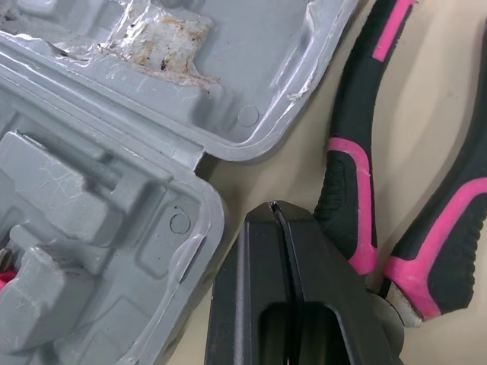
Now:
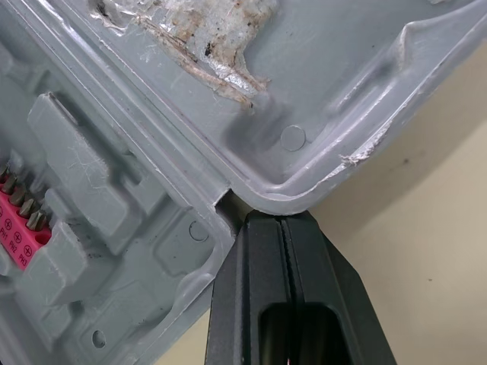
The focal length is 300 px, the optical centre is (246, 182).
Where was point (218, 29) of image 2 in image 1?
[169, 48]
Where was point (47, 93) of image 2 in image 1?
[14, 130]
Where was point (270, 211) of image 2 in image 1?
[243, 157]
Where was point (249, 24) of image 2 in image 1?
[193, 40]
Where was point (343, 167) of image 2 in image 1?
[292, 104]
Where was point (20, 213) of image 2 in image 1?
out of view
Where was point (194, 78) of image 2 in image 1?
[156, 81]
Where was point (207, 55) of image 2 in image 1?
[163, 69]
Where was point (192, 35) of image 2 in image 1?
[148, 58]
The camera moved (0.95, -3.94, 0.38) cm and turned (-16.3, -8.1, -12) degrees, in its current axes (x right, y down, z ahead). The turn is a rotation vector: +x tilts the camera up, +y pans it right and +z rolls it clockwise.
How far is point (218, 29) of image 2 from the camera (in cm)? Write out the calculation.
Same point in image 1: (169, 48)
Lens distortion: small
Without the rotation = (169, 48) rotated by (16.3, 8.1, 12) degrees = (246, -80)
Disparity in y = -80 − 29 = -109 px
Pixels from centre = -80 − 182 = -262 px
Depth = (focal length × move down − pixels from centre × move ahead) ÷ disparity = (300 × (-3.94) − (-262) × 0.38) ÷ (-109) = (-1182 − (-99.56)) ÷ (-109) = -1082.44 ÷ (-109) = 9.9 cm
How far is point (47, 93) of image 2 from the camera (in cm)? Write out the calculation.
Same point in image 1: (14, 130)
Lens distortion: too large to triangulate
Depth by eye ≈ 11.6 cm
